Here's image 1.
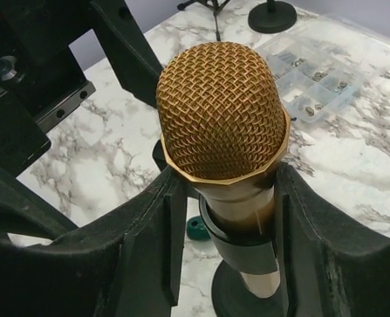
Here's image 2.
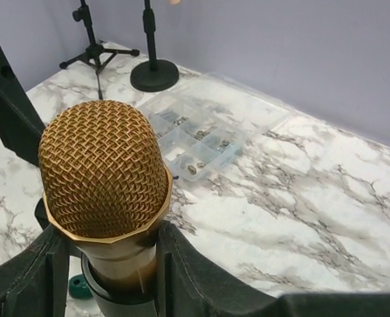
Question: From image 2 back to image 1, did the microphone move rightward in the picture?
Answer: Yes

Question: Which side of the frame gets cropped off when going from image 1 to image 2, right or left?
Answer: Left

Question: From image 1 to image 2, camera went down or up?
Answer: Up

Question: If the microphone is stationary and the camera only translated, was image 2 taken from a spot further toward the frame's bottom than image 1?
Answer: No

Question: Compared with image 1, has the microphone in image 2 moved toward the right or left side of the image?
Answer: Left

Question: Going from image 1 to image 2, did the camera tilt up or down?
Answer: Up

